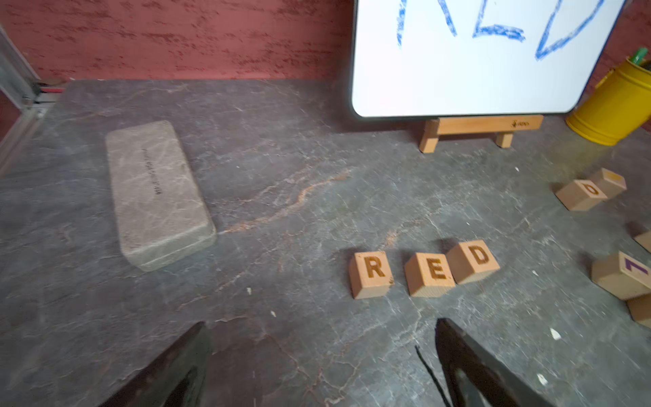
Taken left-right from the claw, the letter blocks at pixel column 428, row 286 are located 9.1 centimetres to the right.
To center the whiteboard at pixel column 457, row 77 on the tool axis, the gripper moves 18.2 centimetres to the right and 8.9 centimetres up.
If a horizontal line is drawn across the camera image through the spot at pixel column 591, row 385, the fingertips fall above it.
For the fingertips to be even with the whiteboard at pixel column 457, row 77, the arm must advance 28.2 centimetres.
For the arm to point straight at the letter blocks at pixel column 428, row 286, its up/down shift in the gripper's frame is 6.2 centimetres down.
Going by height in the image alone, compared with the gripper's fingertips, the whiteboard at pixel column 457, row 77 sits higher.
